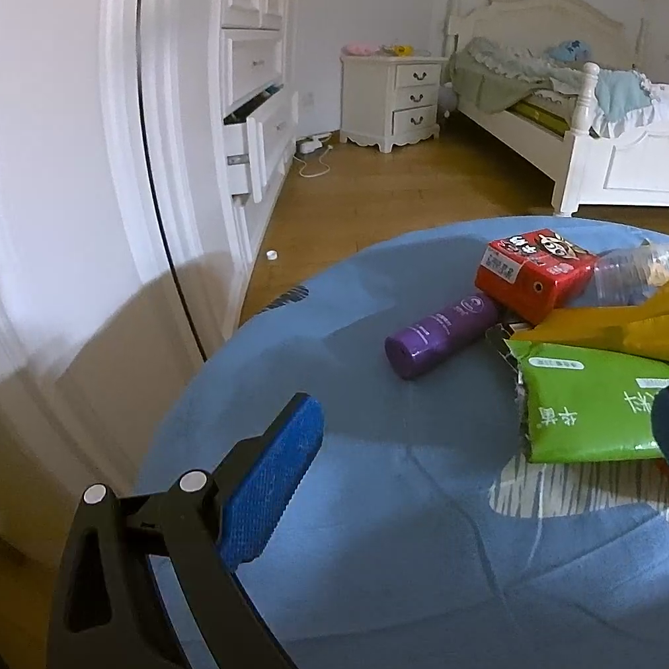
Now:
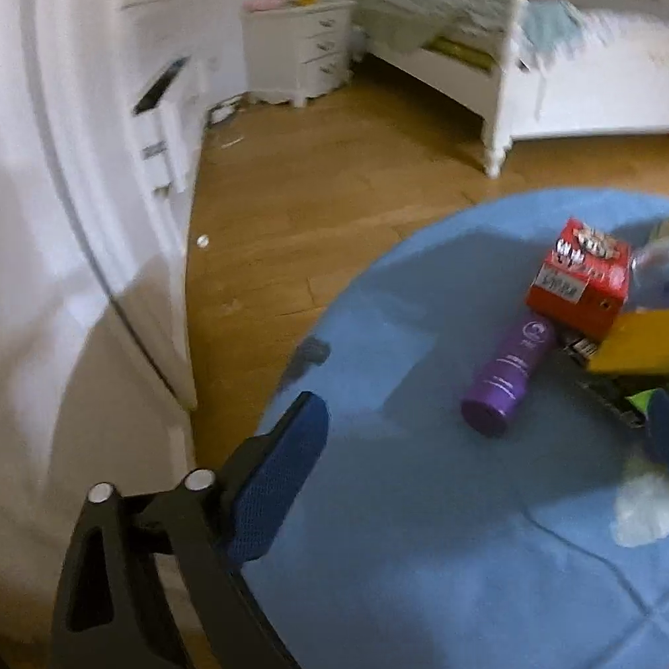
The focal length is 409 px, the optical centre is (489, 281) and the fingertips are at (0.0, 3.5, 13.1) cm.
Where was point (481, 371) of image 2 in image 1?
[413, 323]
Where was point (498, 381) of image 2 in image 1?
[420, 329]
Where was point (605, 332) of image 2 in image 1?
[540, 315]
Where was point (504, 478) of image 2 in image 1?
[403, 415]
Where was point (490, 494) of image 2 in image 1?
[385, 424]
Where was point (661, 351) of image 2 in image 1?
[576, 326]
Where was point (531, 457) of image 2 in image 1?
[436, 405]
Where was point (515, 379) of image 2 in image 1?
[435, 331]
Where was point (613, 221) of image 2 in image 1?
[604, 246]
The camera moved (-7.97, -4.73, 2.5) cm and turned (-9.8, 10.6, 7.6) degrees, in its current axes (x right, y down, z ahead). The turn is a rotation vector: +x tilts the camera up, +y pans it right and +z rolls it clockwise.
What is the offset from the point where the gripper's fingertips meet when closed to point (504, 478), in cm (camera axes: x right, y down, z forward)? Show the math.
Same point in image 1: (403, 415)
Lens distortion: large, but it has little effect on this depth
Corrected for the turn = (403, 415) rotated by (9.8, -10.6, -7.6) degrees = (340, 361)
Shift in x = 340 - 504 = -164 px
Pixels from centre = 340 - 489 = -149 px
Depth = (focal length * move right - pixels from centre * move ahead) / shift = (409 * (-7.97) - (-149) * 2.5) / (-164) = (-3259.73 - (-372.5)) / (-164) = -2887.23 / (-164) = 17.6 cm
Right of the camera ≈ 0.7 cm
Down from the camera ≈ 9.3 cm
From the fingertips = (right, down, depth) - fingertips = (0.7, 9.3, 17.6) - (0.0, 3.5, 13.1) = (0.7, 5.8, 4.5) cm
Between the fingers? no
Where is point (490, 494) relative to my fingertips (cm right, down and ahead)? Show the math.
Same point in image 1: (385, 424)
Lens distortion: large, but it has little effect on this depth
Corrected for the turn = (385, 424) rotated by (9.8, -10.6, -7.6) degrees = (323, 373)
Shift in x = 323 - 490 = -167 px
Pixels from centre = 323 - 489 = -166 px
Depth = (focal length * move right - pixels from centre * move ahead) / shift = (409 * (-7.97) - (-166) * 2.5) / (-167) = (-3259.73 - (-415)) / (-167) = -2844.73 / (-167) = 17.0 cm
Right of the camera ≈ 0.1 cm
Down from the camera ≈ 9.8 cm
From the fingertips = (right, down, depth) - fingertips = (0.1, 9.8, 17.0) - (0.0, 3.5, 13.1) = (0.1, 6.3, 3.9) cm
Between the fingers? no
